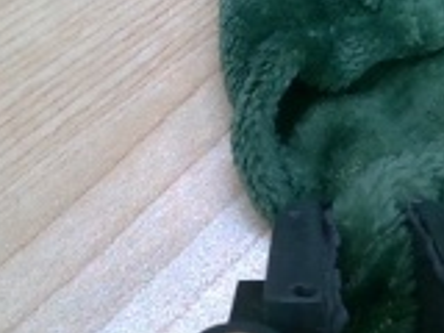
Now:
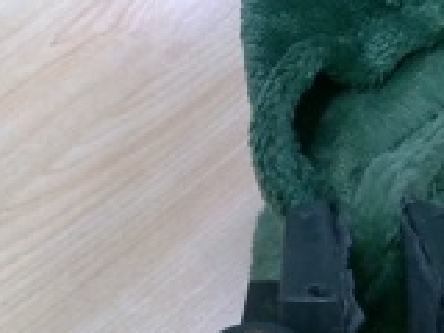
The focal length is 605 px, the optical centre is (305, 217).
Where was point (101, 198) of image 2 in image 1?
out of view
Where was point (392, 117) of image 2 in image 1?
moved
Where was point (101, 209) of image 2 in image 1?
out of view
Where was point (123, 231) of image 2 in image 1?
out of view
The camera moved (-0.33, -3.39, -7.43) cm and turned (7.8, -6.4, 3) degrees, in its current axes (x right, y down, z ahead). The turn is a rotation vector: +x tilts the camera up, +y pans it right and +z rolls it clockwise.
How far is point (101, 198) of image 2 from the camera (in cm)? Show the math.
Same point in image 1: out of view, so can't triangulate
Estimated depth ~ 22.0 cm
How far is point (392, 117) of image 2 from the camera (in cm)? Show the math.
Same point in image 1: it moved, so can't triangulate
Estimated depth ~ 9.9 cm
